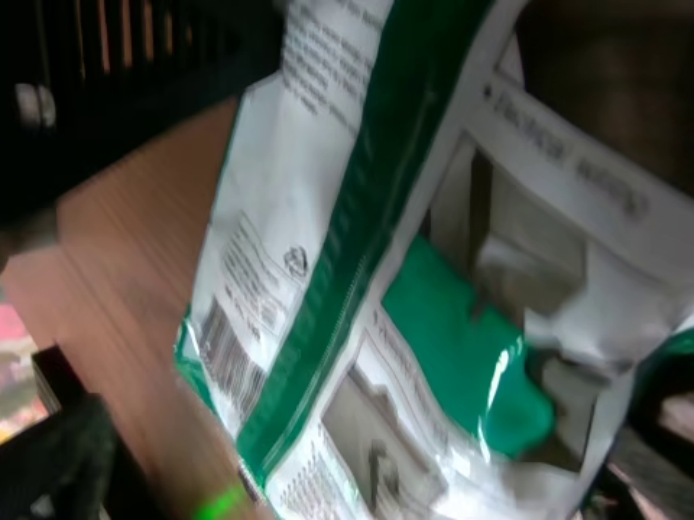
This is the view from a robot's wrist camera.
<question>Let me know the depth of the spot at column 200, row 208.</question>
<answer>0.168 m.</answer>
<question>So how far away from us is the spot at column 84, row 419 in this picture?</question>
<answer>0.084 m.</answer>
<question>Length of the straight line joining the spot at column 341, row 42 and the spot at column 550, row 127?</question>
<answer>0.048 m.</answer>
<question>Could you estimate how far the spot at column 234, row 286 is from the camera?</question>
<answer>0.142 m.</answer>
